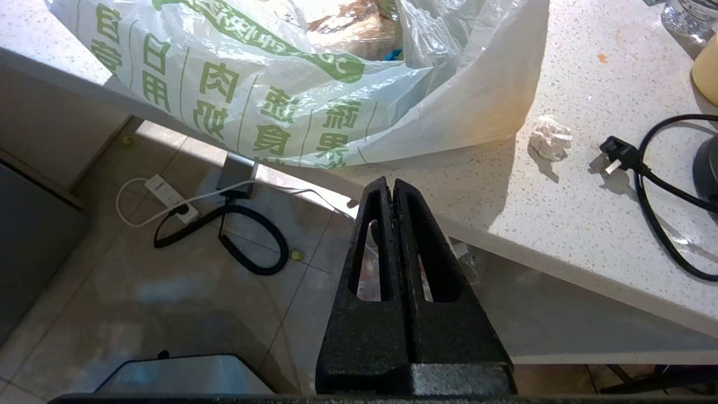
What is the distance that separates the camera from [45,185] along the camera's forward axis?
0.924 metres

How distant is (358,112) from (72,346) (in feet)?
3.846

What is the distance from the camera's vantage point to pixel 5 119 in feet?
2.739

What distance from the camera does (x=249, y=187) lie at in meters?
1.225

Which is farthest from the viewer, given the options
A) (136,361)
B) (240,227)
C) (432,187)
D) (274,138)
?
(240,227)

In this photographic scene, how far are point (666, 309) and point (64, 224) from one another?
1.318 m

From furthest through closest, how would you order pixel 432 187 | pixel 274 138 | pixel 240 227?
1. pixel 240 227
2. pixel 432 187
3. pixel 274 138

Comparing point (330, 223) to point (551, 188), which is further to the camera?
point (330, 223)

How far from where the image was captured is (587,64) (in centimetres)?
43.8

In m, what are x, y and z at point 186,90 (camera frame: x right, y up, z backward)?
(-0.123, 0.079, -0.251)

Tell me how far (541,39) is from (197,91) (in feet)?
0.835

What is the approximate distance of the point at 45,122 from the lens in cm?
92.8

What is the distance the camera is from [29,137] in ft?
2.963

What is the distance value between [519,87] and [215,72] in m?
0.230

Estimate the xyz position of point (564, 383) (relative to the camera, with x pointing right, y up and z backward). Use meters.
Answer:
(0.610, -0.547, -1.090)

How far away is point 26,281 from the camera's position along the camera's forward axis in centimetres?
96.0

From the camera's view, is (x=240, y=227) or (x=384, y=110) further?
(x=240, y=227)

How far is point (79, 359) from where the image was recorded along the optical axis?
3.207 ft

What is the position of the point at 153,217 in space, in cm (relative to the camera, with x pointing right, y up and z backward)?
(-66.2, -4.4, -113.7)

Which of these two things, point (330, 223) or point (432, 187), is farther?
point (330, 223)

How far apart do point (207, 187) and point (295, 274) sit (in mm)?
423

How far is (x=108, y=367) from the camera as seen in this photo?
97.6 cm

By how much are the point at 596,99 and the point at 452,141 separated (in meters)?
0.240
